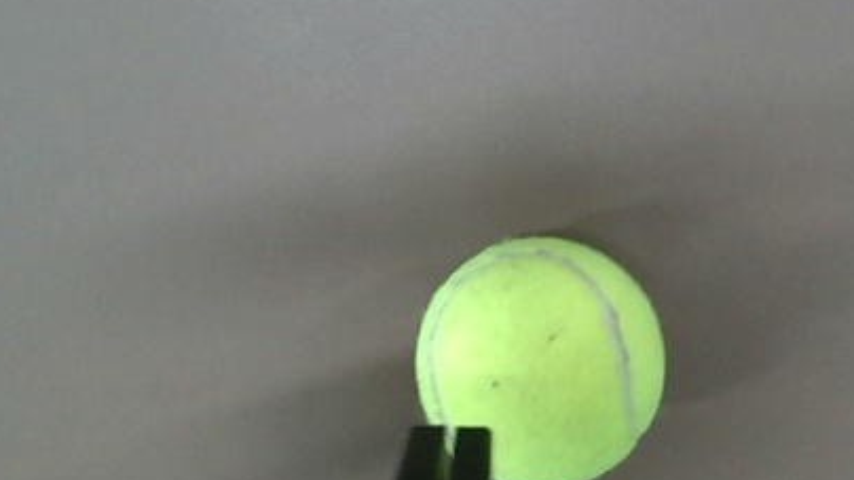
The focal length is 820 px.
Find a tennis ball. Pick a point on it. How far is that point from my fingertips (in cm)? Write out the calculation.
Where the fingertips would meet: pixel (449, 473), depth ≈ 16.4 cm
Tennis ball: pixel (540, 349), depth ≈ 19.2 cm
Forward = object depth - fingertip depth = 19.2 - 16.4 = 2.8 cm
Right of the fingertips ≈ 1.9 cm
Down from the fingertips ≈ -1.9 cm
Straight-line distance = √(forward² + right² + down²) = √(2.8² + 1.9² + (-1.9)²) = 3.9 cm
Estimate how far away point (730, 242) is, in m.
0.251
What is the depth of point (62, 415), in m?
0.259
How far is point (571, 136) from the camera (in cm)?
24.6
